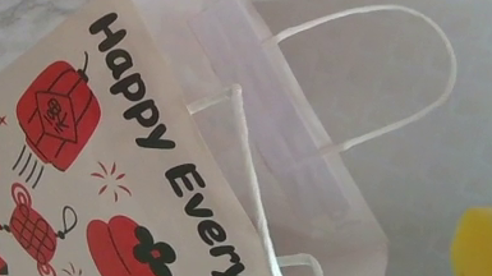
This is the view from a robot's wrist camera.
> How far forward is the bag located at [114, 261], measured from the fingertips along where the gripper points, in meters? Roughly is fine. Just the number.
0.11
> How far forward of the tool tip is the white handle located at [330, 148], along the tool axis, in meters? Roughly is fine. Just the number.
0.18
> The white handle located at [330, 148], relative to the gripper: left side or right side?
right
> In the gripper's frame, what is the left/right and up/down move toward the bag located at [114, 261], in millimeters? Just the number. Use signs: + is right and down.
[-47, 142]
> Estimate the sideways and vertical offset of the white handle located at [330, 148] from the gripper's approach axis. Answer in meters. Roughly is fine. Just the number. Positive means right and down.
[0.08, 0.12]
